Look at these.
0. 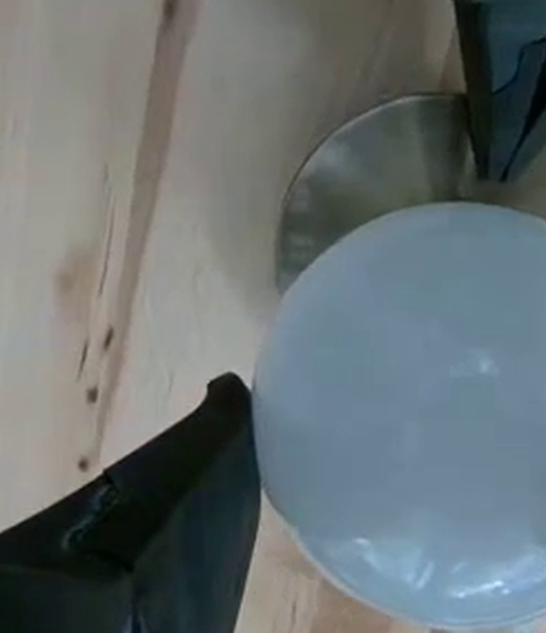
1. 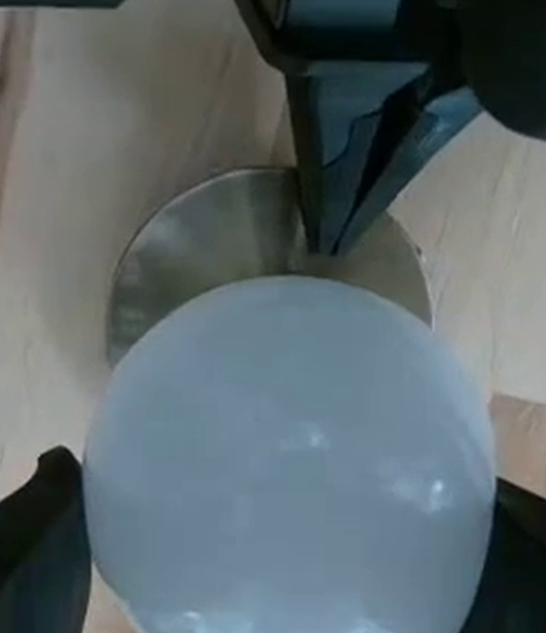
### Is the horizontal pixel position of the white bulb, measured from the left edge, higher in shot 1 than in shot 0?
no

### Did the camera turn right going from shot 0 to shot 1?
yes

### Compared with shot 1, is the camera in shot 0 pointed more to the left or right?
left

